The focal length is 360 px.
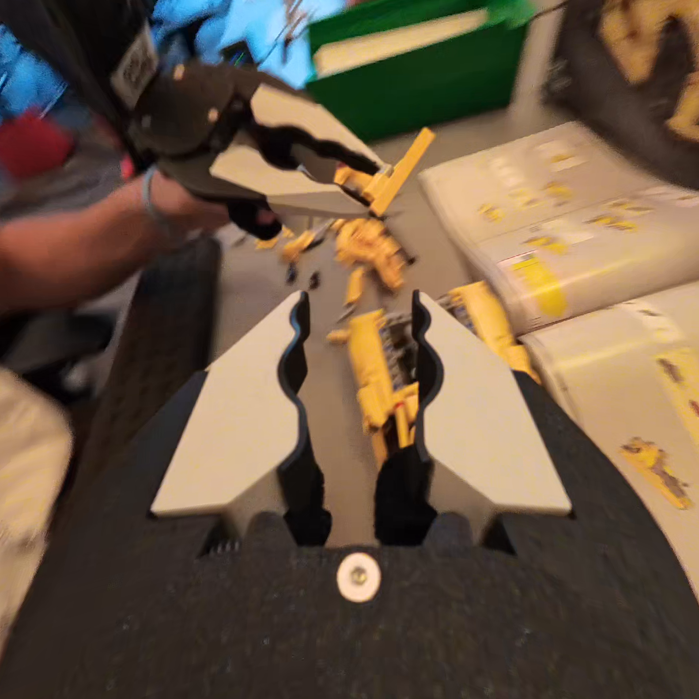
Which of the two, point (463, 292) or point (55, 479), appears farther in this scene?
point (55, 479)

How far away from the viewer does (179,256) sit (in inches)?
17.06

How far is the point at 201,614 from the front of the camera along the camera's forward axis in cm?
4.9

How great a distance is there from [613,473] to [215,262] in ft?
1.44

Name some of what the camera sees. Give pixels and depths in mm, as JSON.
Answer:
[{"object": "green bin", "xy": [413, 73], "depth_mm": 416}, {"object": "big yellow lego model", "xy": [381, 376], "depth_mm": 256}]

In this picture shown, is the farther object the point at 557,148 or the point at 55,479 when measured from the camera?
the point at 557,148

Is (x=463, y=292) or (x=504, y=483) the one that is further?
(x=463, y=292)

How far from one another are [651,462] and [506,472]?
22.7cm

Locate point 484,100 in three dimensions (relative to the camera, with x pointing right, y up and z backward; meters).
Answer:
(0.183, 0.336, -0.452)

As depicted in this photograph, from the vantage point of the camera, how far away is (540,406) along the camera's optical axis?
81 mm

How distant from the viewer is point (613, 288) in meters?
0.27

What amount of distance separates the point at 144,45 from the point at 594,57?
0.43m

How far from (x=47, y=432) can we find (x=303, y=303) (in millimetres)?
384

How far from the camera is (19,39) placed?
0.70 meters

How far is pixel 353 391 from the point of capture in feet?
1.01

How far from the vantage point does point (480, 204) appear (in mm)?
378

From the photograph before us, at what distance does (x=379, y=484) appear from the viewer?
25.8 centimetres

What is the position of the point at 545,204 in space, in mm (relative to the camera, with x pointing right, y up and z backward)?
(205, 152, -352)
